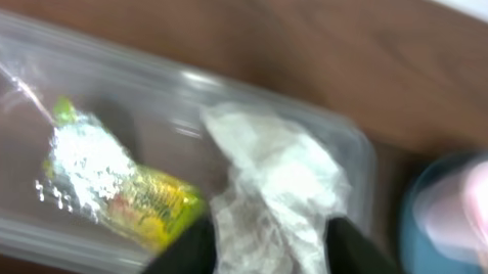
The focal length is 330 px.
Left or right: where is the foil wrapper at <132, 197> relative to the jaws?
Left
Along the approach vector, what's the offset from the TCP to the foil wrapper at <132, 197>?
152 mm
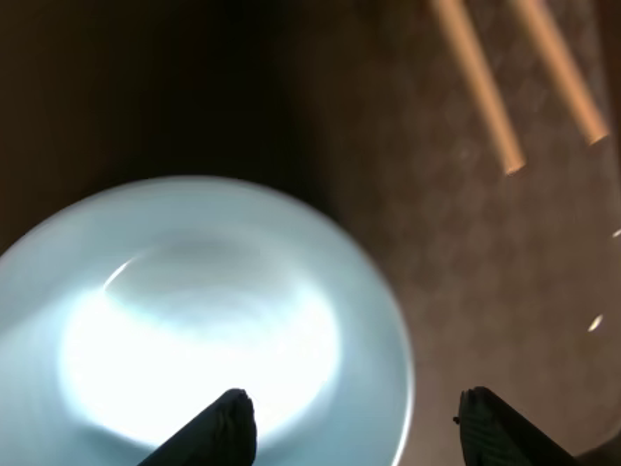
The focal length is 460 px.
Left or right: where is the pale blue-white bowl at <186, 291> relative to the jaws?
Left
Along the approach vector, what's the offset from the TCP to the pale blue-white bowl?
66 mm
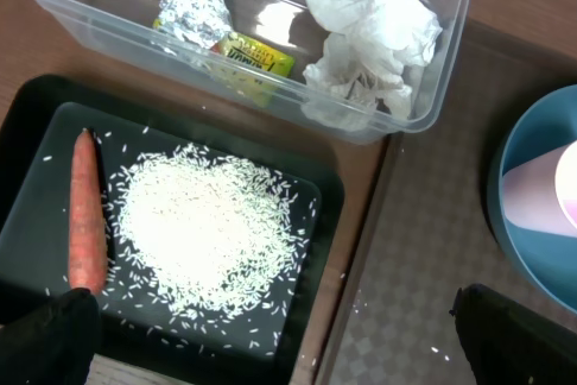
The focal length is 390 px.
Left or right: where is the pale pink cup relative to the jaws?
Right
Along the approach vector, what's the offset from the TCP to the pale pink cup?
204 mm
